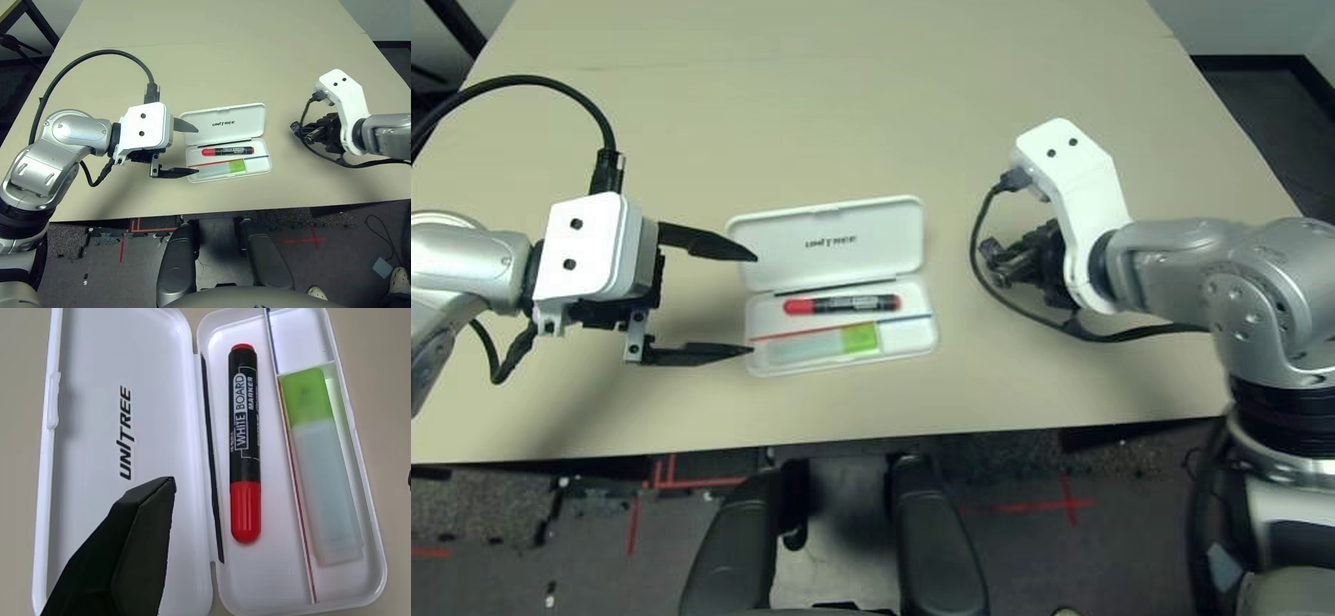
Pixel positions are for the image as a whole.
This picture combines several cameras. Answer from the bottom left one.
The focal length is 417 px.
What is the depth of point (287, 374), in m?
0.250
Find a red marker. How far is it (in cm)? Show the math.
Position in the image: (245, 454)
Endpoints: (229, 444), (257, 444)
Size in pixels = 257 - 229 = 28 px
Actual size ≈ 1.7 cm
Distance from the camera = focal length × actual size / size in pixels = 417 × 1.7 / 28 = 25.3 cm
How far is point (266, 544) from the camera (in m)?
0.226
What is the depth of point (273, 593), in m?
0.218
